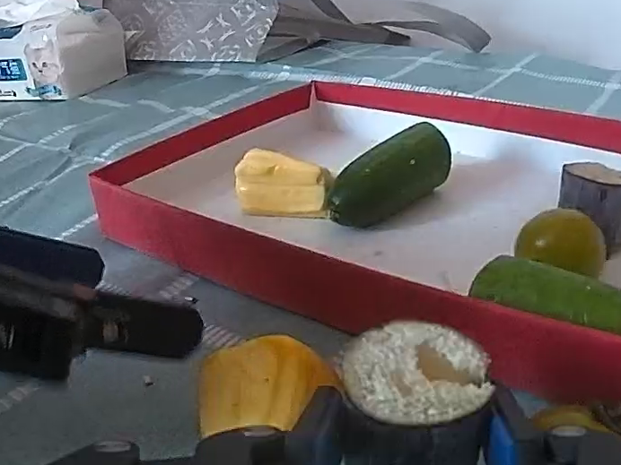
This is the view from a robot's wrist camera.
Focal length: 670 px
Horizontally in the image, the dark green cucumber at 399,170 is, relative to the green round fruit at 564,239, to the left.
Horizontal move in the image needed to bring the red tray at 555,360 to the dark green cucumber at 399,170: left.
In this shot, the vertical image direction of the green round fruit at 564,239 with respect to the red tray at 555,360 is up.
